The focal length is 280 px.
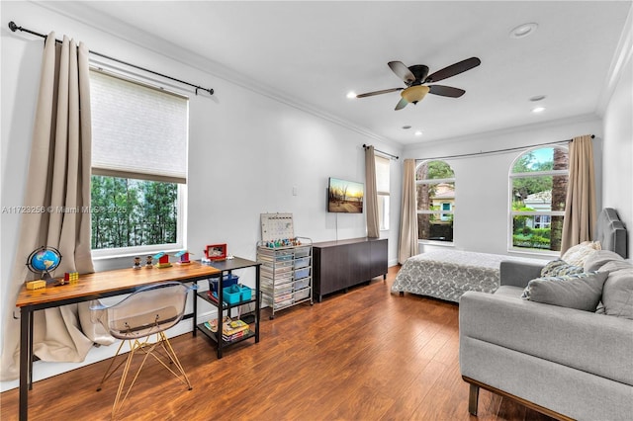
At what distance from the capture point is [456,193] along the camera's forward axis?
18.4ft

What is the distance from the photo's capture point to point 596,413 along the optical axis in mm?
1301

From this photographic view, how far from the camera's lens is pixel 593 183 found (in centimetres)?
408

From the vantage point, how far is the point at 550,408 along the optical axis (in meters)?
1.43

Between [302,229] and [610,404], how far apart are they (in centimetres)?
316

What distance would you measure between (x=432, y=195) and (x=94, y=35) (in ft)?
19.2

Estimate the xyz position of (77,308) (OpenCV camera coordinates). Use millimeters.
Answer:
(-1783, 735, 2064)

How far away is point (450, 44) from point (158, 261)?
325 centimetres

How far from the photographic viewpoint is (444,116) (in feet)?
14.4

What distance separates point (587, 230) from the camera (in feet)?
13.4

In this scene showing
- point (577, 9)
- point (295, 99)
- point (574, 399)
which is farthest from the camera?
point (295, 99)

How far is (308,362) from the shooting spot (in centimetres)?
224

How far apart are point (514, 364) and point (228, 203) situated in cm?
275

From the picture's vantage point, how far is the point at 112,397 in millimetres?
1818

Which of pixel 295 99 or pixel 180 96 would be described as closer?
pixel 180 96

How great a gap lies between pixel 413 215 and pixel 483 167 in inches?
62.1

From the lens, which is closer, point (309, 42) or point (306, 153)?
point (309, 42)

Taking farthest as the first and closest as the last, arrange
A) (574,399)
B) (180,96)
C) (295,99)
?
(295,99) > (180,96) > (574,399)

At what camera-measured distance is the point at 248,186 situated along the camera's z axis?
3273 mm

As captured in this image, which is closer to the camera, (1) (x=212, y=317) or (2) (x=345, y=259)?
(1) (x=212, y=317)

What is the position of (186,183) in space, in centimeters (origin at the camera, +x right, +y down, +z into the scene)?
(-129, -27, 275)

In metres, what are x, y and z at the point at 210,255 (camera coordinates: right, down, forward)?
(-1.06, 0.45, 2.74)

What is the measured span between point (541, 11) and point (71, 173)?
369cm
